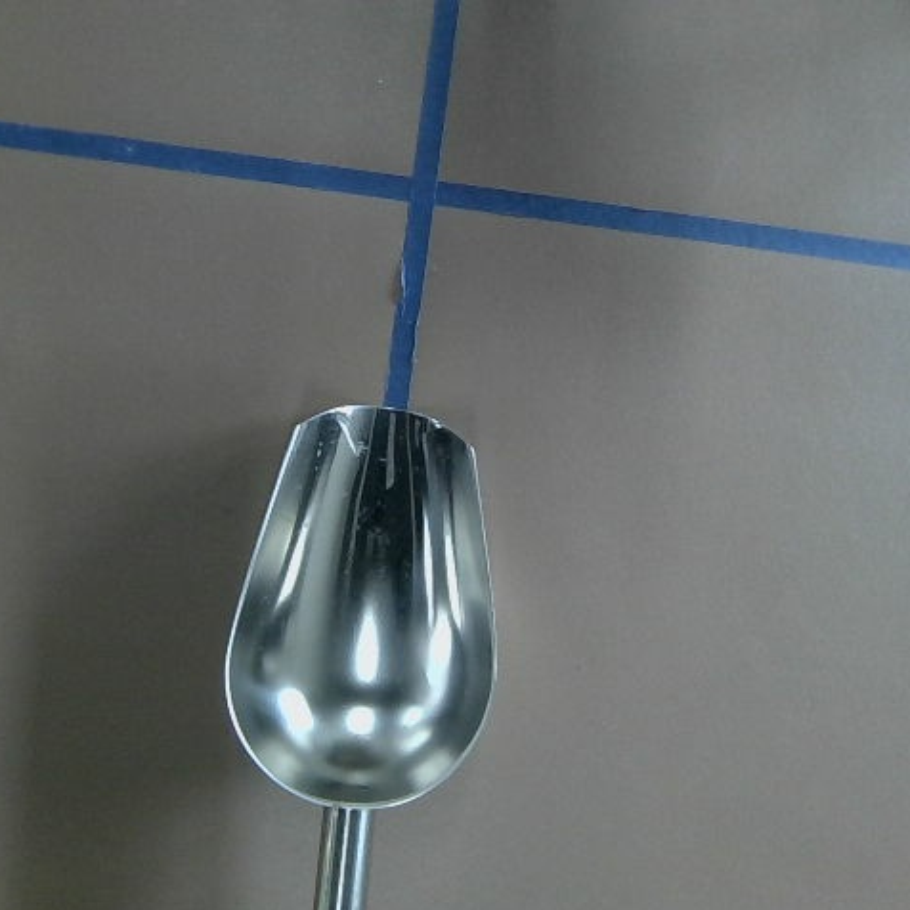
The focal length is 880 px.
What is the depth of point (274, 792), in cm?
35.7
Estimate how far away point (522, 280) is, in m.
0.361
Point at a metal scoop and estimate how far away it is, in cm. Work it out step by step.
Pixel: (360, 658)
Edge pixels: (228, 662), (494, 662)
Size in the image = 494 - 228 = 266 px
True size ~ 9.7 cm
Distance from the camera = focal length * true size / size in the image = 880 * 9.7 / 266 = 32.1 cm
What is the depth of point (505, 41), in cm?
36.0
